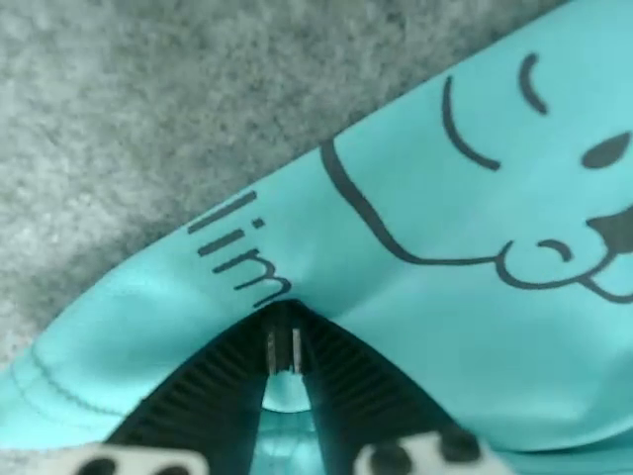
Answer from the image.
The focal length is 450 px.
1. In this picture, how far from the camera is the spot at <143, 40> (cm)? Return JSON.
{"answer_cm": 7}
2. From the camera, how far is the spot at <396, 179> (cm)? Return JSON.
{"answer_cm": 10}
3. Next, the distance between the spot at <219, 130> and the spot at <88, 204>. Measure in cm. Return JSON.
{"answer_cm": 3}
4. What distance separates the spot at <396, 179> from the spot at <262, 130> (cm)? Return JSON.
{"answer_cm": 3}
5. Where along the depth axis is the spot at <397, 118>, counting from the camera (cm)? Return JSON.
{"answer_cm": 9}
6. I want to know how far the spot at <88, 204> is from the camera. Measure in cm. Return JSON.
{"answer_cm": 9}
